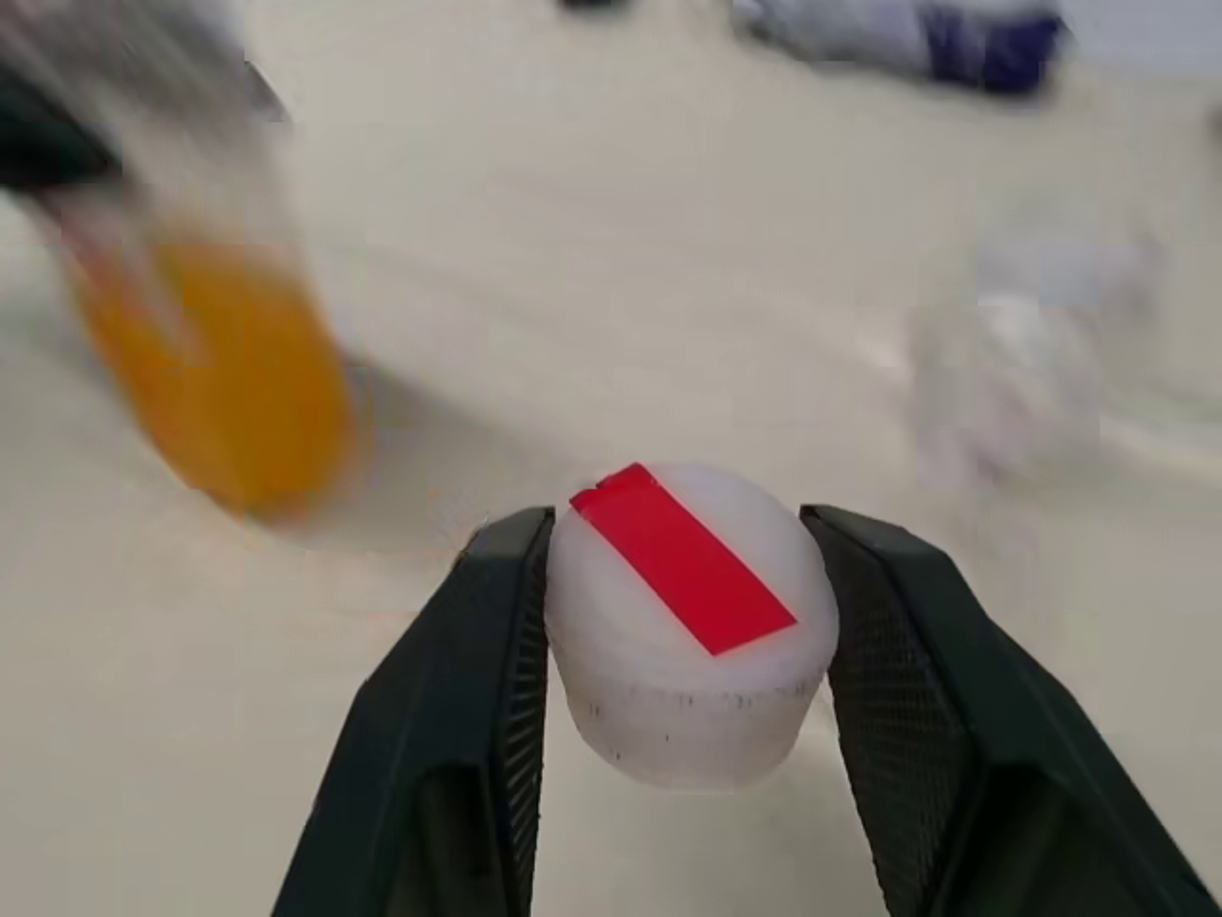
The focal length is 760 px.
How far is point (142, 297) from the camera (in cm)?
18.7
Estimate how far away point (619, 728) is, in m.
0.082
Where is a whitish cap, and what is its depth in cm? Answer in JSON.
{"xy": [686, 619], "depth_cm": 7.8}
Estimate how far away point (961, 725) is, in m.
0.061
